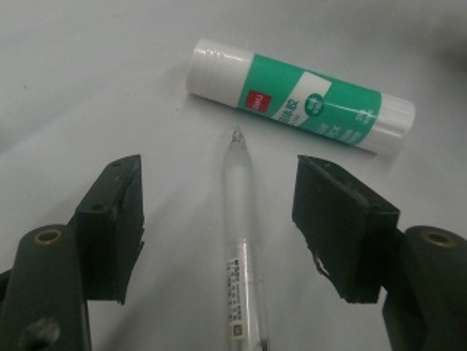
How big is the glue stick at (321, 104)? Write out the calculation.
True size ≈ 9.6 cm
Opposite edges: (190, 63), (405, 131)
Apparent size = √((405 − 190)² + (131 − 63)²) = 225 px
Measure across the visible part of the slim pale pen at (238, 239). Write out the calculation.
True size ≈ 1.1 cm
Opposite edges: (226, 240), (257, 238)
Apparent size = √((257 − 226)² + (240 − 238)²) = 31 px
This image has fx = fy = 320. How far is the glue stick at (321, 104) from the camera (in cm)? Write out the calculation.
Distance = focal length × true size / apparent size = 320 × 9.6 / 225 = 13.7 cm
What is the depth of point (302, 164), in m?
0.09
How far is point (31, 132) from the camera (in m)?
0.14
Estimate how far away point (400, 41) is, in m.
0.21
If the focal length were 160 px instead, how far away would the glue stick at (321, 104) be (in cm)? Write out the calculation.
Distance = focal length × true size / apparent size = 160 × 9.6 / 225 = 6.8 cm
